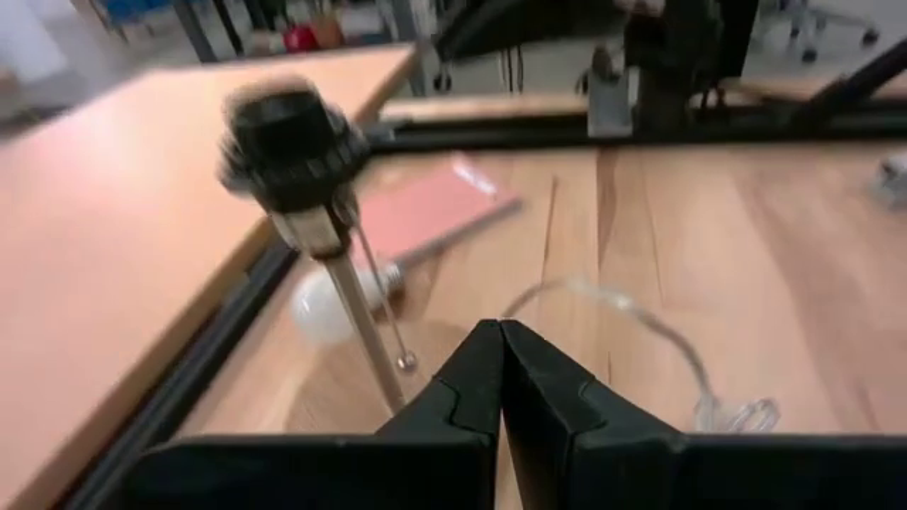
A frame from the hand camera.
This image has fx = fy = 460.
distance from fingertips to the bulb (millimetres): 255
